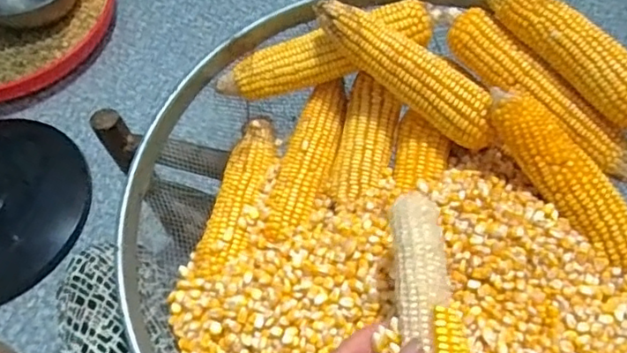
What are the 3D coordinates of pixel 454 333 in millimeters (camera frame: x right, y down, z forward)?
(88, 98, 350)

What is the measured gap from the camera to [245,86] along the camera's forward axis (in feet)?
1.92

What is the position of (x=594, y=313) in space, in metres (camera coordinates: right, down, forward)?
(0.229, 0.112, 0.448)

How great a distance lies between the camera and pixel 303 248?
50.8 cm

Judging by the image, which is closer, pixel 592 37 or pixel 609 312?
pixel 609 312

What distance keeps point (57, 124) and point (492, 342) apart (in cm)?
90.0

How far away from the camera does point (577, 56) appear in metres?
0.50

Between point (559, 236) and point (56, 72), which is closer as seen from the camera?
point (559, 236)

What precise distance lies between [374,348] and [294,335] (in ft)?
0.36

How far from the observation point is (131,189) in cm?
52.1

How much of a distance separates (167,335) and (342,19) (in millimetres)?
324

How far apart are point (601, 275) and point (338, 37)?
318 mm

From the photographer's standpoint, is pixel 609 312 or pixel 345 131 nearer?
pixel 609 312

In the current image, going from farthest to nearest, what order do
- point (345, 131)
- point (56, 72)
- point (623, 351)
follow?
point (56, 72), point (345, 131), point (623, 351)

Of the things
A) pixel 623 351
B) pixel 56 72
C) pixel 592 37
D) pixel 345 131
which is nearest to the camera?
pixel 623 351

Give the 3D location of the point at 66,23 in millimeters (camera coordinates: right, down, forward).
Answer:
(-489, -305, 1158)

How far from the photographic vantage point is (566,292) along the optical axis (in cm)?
46.1

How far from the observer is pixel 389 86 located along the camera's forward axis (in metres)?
0.53

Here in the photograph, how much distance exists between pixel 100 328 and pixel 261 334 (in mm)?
135

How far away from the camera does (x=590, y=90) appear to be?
49.8 centimetres

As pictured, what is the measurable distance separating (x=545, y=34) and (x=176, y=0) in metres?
0.89

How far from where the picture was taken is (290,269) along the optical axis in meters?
0.50

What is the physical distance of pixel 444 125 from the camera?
53.2 centimetres
